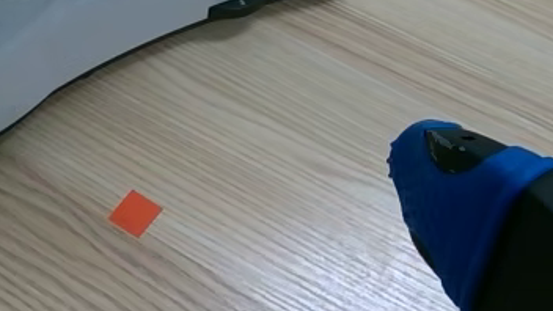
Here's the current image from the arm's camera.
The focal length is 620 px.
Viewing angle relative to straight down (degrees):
31
